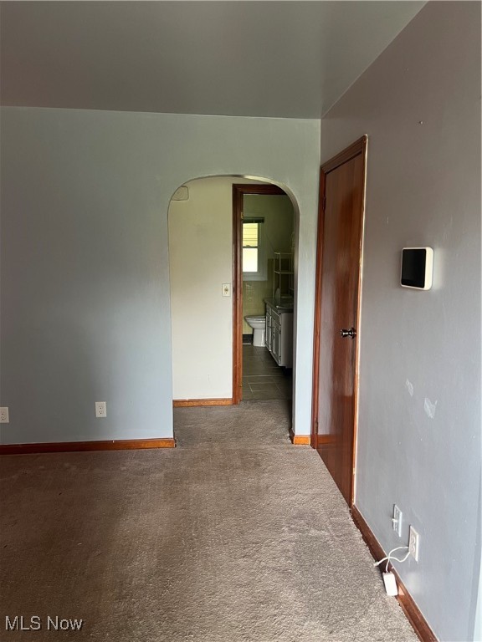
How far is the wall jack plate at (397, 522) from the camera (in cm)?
213.5
